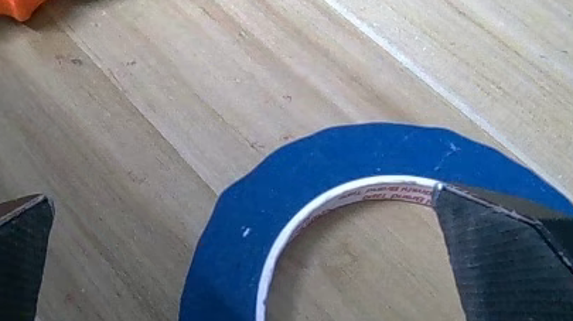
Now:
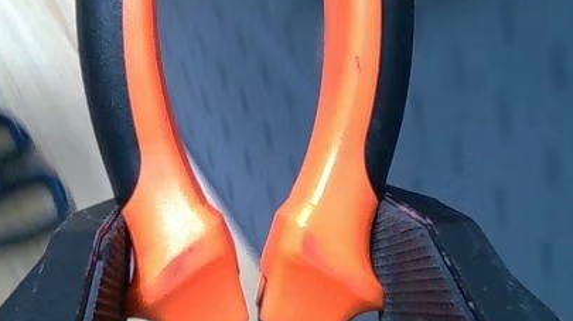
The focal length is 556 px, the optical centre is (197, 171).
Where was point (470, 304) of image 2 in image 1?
on the gripper
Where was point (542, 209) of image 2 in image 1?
out of view
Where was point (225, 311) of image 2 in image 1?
moved
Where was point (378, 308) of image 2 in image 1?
on the gripper
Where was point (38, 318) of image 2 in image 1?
on the gripper
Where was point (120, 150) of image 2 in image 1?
moved
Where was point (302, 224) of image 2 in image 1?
moved
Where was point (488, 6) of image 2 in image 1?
out of view
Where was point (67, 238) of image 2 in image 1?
on the gripper
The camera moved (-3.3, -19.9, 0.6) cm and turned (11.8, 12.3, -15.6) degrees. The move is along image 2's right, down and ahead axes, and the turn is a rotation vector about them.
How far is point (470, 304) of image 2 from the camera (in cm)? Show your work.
In image 1: it moves with the camera, so can't triangulate
Depth by eye: about 6.6 cm
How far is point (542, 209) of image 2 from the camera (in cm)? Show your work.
In image 1: out of view, so can't triangulate
Depth by eye: about 20.6 cm
